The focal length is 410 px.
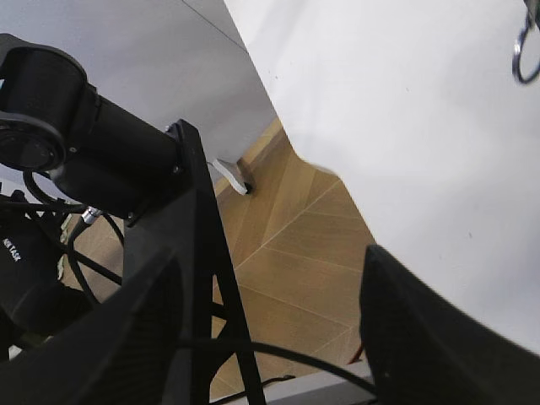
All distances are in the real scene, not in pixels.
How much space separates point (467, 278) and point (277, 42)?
1.096 ft

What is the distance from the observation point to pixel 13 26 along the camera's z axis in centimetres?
112.2

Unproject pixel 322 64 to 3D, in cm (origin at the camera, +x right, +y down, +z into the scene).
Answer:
(4.7, -11.5, 38.8)

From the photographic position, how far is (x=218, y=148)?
1.634 meters

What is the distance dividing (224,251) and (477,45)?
262 mm

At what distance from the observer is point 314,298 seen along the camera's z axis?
1323mm

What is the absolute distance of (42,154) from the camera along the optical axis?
342 millimetres

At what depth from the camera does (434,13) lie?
1.026 ft

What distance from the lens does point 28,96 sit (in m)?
0.322

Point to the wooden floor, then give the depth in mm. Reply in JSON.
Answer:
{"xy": [311, 254], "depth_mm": 1393}

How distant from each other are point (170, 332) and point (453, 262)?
0.177m

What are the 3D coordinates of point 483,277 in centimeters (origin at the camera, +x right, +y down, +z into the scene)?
(11.0, 4.7, 21.7)

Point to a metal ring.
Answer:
(525, 51)

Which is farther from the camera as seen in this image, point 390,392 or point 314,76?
point 314,76

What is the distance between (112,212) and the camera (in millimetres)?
420

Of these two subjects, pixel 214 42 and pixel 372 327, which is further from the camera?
pixel 214 42

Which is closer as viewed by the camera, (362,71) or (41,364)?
(41,364)

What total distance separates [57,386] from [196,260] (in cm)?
30.5

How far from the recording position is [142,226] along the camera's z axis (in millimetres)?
420
